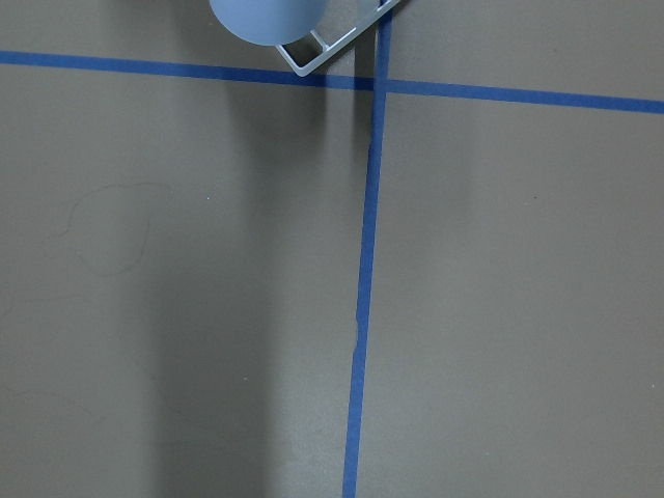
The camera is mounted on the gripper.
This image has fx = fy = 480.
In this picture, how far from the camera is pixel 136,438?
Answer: approximately 366 millimeters
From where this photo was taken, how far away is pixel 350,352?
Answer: approximately 367 millimeters
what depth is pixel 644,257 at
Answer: approximately 370 millimeters
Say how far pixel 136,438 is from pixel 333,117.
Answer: approximately 289 millimeters
